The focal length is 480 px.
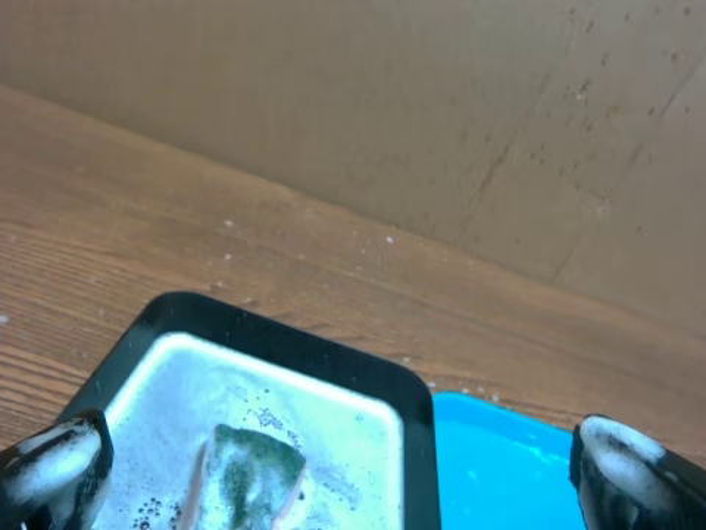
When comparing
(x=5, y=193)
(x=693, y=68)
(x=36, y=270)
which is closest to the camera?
(x=36, y=270)

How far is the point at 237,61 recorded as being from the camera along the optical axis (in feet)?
1.811

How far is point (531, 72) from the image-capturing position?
1.763ft

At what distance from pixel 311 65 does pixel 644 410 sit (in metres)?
0.506

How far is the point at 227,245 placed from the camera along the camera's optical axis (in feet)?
1.465

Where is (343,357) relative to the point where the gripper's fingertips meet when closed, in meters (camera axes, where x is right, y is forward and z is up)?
(-0.004, 0.227, -0.028)

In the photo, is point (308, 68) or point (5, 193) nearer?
point (5, 193)

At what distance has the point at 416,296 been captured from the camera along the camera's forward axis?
0.494 metres

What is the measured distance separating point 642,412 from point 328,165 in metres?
0.432

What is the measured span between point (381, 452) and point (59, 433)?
0.825 ft

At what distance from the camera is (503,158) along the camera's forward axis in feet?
1.916

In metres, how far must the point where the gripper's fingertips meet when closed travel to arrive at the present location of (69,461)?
0.048

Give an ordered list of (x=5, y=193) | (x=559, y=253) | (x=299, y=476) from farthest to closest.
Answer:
(x=559, y=253), (x=5, y=193), (x=299, y=476)

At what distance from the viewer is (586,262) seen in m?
0.642

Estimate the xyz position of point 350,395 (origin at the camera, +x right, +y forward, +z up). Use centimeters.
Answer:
(-0.2, 32.7, -8.9)

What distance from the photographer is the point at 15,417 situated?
9.55 inches

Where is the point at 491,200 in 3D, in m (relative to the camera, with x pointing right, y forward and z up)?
(0.176, 0.610, 0.081)

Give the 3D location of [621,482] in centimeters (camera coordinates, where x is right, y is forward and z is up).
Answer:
(4.5, 8.1, -3.7)

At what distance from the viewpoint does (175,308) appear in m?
0.304

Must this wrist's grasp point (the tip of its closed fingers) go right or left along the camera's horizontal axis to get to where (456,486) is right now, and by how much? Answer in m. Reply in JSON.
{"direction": "right", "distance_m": 0.069}

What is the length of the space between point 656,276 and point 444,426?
0.465 meters

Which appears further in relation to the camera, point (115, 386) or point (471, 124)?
point (471, 124)

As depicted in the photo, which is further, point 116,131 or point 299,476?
point 116,131

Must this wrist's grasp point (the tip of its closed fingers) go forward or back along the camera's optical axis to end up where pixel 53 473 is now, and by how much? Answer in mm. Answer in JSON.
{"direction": "back", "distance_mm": 19}

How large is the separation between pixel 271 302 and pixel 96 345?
0.457ft

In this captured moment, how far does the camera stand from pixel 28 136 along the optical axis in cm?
48.2

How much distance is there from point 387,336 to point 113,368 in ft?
0.760
